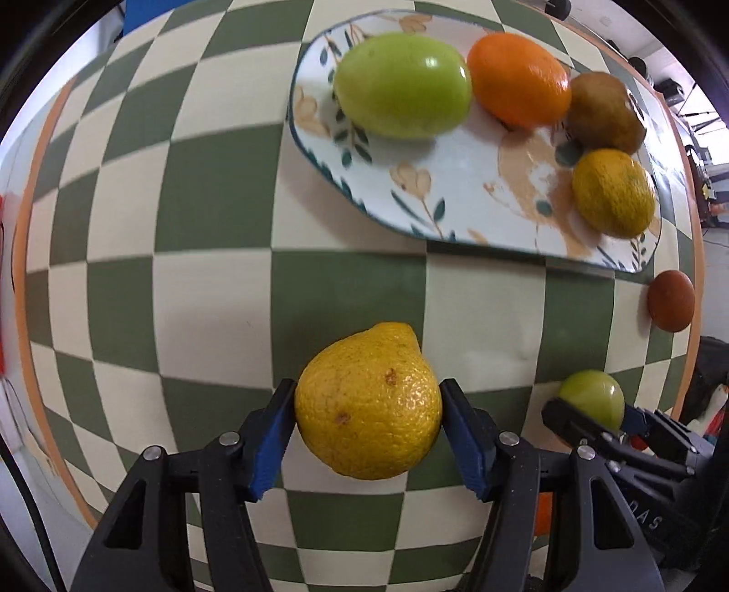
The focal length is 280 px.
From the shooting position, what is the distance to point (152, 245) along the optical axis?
0.127m

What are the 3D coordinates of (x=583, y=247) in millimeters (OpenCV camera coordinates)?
(138, -40, 135)

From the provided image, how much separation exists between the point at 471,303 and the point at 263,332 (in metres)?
0.109

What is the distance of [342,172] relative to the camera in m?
0.114

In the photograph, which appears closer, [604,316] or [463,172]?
[463,172]

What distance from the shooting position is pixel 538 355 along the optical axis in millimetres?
147

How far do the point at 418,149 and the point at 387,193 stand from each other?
32 mm

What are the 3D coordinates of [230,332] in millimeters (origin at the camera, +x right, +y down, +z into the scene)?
(-72, 12, 135)

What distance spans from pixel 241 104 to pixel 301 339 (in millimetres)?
145

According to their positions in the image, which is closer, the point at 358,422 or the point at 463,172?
the point at 358,422

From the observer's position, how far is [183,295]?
0.131 meters

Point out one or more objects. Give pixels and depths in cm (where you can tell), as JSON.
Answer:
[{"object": "brown apple", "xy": [604, 119]}, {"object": "yellowish orange", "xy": [613, 191]}, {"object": "green apple", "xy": [403, 84], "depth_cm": 8.4}, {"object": "yellow lemon", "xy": [368, 401], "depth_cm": 8.6}, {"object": "floral oval plate", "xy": [456, 201], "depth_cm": 12.5}]

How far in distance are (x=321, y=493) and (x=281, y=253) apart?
14.7 centimetres

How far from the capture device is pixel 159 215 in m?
0.125

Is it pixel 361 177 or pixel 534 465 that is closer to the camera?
pixel 534 465

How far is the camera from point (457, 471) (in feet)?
0.500

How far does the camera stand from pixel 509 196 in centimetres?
12.7

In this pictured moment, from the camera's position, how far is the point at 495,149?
0.409 ft
